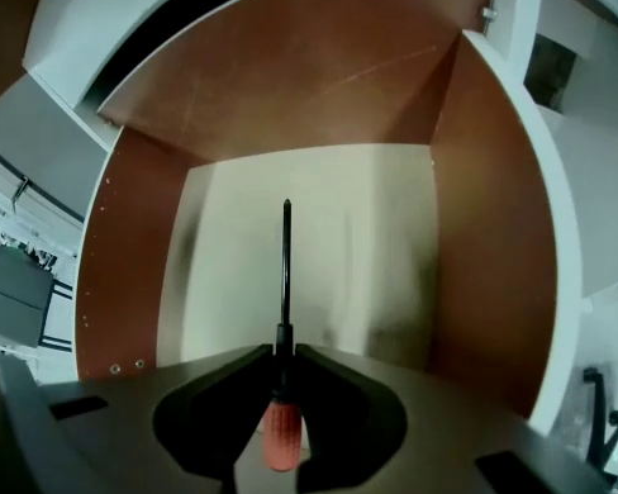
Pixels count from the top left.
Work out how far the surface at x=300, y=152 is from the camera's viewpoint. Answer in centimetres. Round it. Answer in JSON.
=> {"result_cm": 17}
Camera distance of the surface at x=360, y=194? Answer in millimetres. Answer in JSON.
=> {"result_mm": 147}
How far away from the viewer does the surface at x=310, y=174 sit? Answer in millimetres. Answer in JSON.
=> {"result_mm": 160}
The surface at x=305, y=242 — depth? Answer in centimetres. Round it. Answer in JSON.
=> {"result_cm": 15}
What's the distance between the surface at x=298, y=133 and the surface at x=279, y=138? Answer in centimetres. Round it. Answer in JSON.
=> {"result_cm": 2}
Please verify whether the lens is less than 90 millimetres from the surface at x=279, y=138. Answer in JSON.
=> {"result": false}
